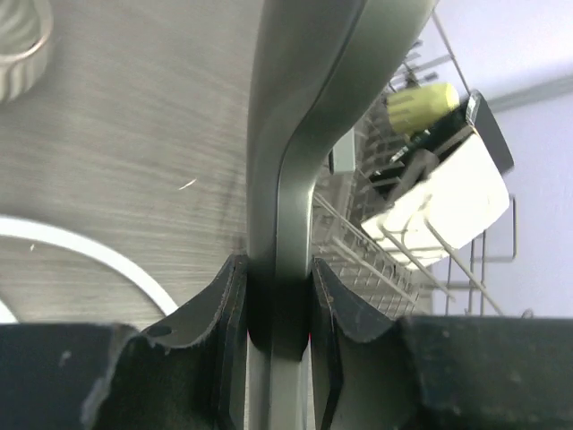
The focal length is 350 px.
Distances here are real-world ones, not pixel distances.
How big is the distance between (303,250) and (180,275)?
0.960ft

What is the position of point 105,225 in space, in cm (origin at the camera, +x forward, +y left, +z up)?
(32.5, 16.9, -0.8)

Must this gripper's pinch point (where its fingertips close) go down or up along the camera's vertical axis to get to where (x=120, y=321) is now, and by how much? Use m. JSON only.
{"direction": "down", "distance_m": 0.078}

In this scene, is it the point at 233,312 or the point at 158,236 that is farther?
the point at 158,236

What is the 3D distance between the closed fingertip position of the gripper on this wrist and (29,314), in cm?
24.5

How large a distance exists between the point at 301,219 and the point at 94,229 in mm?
277

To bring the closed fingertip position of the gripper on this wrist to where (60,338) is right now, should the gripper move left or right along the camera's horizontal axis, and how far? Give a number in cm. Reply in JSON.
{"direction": "left", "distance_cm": 1.8}

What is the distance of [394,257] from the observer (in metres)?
0.624

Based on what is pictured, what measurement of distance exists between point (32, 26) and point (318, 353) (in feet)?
0.957

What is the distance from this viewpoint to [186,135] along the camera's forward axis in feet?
1.307

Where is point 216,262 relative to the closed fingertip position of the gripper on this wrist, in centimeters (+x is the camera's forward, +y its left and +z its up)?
(25.8, 7.9, -3.4)

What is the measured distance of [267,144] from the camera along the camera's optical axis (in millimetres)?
96

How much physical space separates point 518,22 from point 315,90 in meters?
0.727

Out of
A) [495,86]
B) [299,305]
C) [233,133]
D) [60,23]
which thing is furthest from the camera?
[495,86]

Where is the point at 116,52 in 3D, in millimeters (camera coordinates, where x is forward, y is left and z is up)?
(351, 172, 166)

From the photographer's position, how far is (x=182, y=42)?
0.408 metres

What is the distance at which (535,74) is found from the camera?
74.2cm

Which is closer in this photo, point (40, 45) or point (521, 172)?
point (40, 45)

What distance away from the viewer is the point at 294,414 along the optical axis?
4.61 inches

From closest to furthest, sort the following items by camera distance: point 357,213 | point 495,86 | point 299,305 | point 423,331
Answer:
point 423,331, point 299,305, point 357,213, point 495,86

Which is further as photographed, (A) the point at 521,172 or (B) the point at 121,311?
(A) the point at 521,172

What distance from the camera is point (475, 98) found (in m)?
0.533

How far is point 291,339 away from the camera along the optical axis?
0.382ft

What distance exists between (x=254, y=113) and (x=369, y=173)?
51.9 cm

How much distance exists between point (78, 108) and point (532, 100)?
899mm

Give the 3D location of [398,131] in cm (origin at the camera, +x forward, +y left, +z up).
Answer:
(62.4, -19.8, 15.3)

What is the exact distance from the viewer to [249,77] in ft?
1.576
